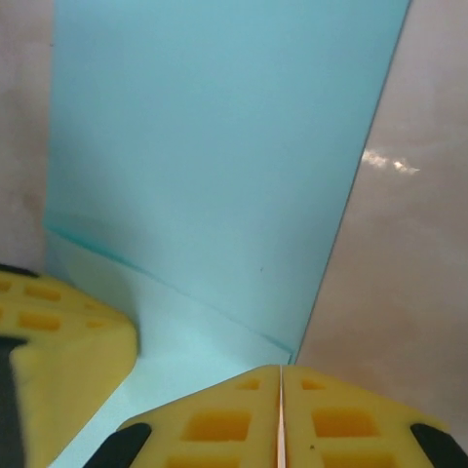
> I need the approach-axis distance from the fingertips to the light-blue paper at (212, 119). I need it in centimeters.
2.6
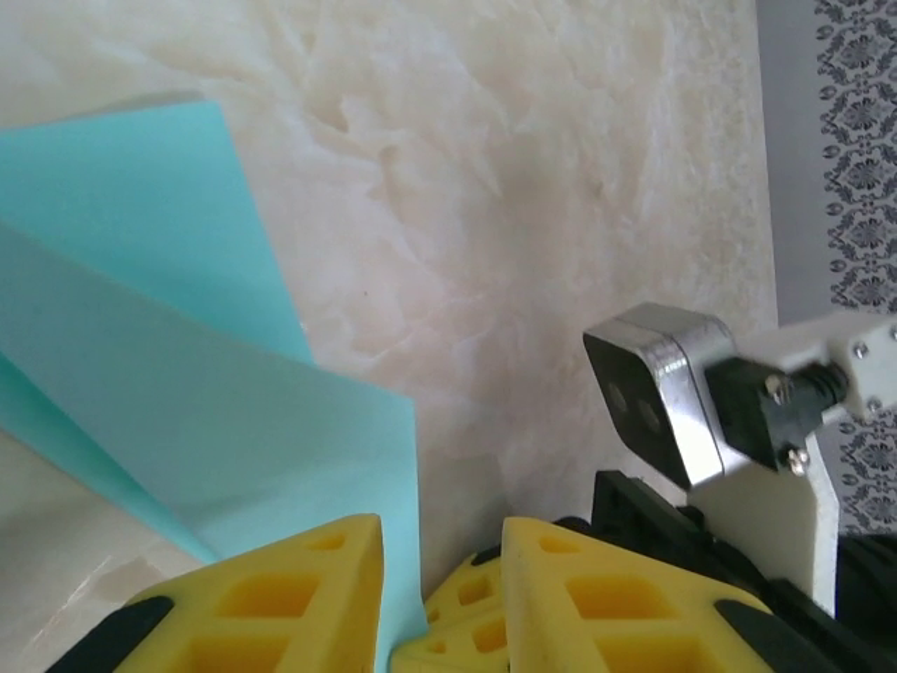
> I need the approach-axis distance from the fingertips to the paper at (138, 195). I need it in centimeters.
4.0
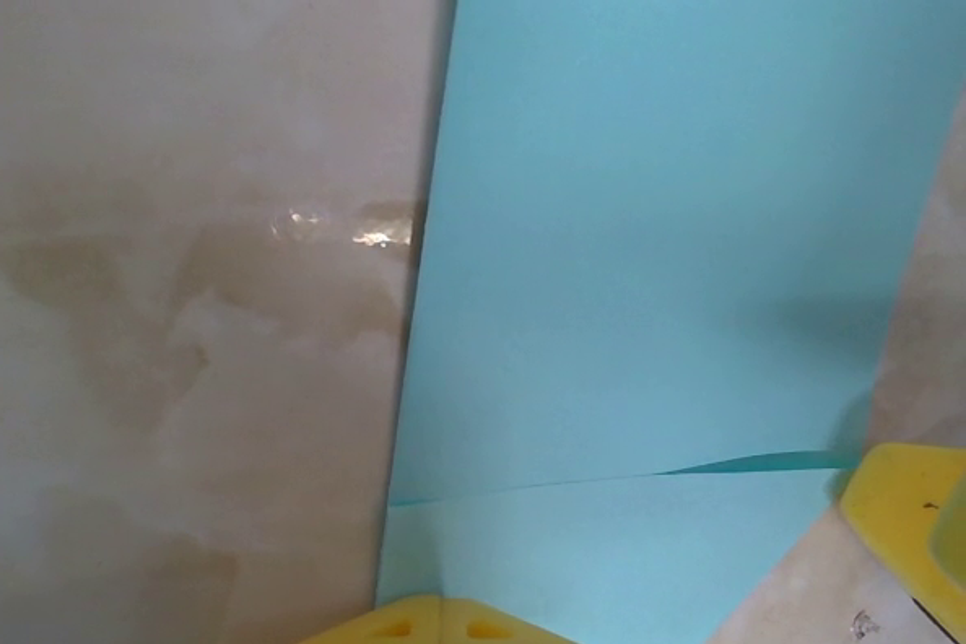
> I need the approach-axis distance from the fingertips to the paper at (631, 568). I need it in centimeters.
1.5
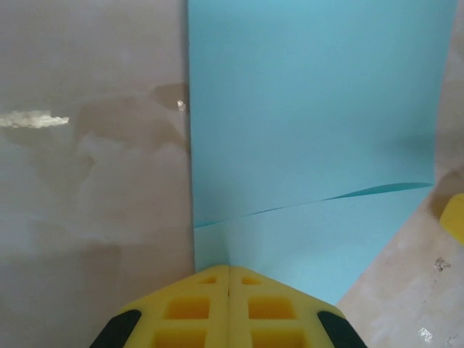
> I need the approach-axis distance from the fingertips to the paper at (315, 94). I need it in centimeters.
2.3
